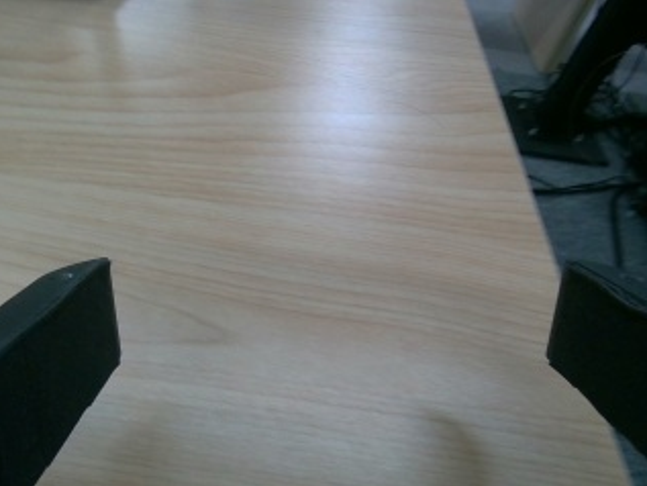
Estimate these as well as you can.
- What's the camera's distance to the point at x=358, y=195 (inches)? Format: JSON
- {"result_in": 6.4}
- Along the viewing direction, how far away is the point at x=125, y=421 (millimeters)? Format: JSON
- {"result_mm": 101}
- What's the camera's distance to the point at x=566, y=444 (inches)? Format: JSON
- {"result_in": 4.4}
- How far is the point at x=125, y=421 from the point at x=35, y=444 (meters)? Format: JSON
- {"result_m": 0.043}
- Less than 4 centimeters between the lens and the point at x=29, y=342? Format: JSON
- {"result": false}
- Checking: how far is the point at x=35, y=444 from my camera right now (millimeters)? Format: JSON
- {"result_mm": 60}
